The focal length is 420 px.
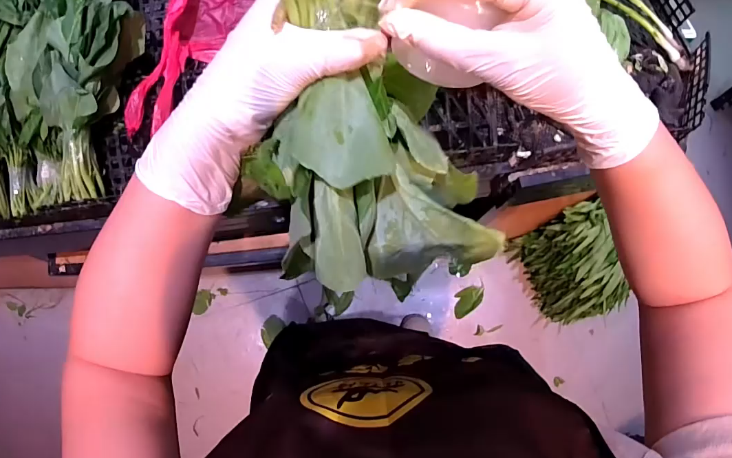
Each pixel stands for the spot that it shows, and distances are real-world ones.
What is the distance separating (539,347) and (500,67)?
136.2cm

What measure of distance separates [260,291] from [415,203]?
1.128 metres

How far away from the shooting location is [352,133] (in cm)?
21.7

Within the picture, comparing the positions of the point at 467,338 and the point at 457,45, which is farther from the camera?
the point at 467,338

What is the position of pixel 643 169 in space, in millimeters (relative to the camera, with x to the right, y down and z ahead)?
(150, -28, 193)

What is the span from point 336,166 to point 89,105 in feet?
1.530

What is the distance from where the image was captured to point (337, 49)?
195mm

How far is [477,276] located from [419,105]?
3.660 feet

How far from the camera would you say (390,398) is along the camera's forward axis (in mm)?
261

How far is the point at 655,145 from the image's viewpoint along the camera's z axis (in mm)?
192

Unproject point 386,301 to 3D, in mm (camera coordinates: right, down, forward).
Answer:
(60, 229, 1326)

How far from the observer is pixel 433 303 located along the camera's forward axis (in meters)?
1.329

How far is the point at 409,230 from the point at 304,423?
14.4cm

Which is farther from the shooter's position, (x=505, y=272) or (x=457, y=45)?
(x=505, y=272)

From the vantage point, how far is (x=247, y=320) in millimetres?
1269

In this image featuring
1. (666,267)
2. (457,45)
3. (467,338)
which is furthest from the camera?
(467,338)

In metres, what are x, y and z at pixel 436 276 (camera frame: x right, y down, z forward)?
(0.222, 0.153, 1.346)

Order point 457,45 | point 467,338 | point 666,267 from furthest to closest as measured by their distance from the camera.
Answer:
point 467,338
point 666,267
point 457,45

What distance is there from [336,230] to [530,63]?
13.4 centimetres

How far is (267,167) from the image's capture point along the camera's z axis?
0.792ft

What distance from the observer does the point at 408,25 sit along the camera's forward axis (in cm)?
17.3

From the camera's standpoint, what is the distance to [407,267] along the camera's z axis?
0.320m
